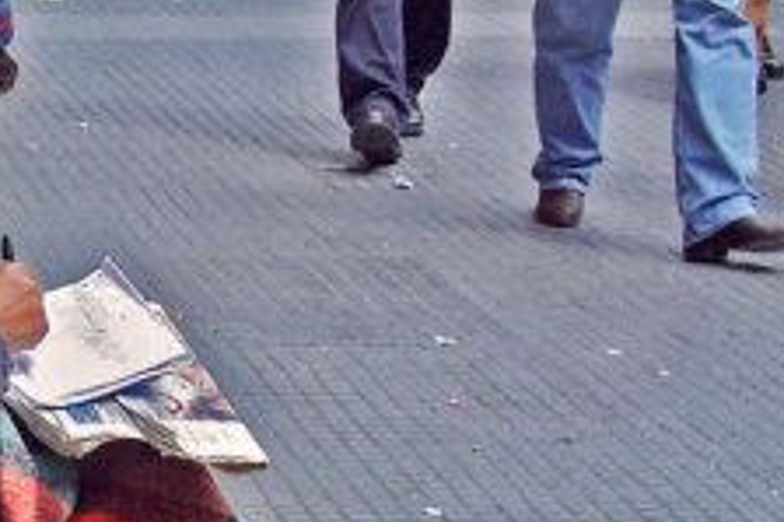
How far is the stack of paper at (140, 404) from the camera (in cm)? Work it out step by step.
Edges: (105, 258), (255, 469)
True span ≈ 32.9 cm
Span in pixels = sqrt((255 - 105)^2 + (469 - 258)^2) = 259 px
Focal length ≈ 3070 px
Depth = focal length * true span / span in pixels = 3070 * 32.9 / 259 = 390.0 cm
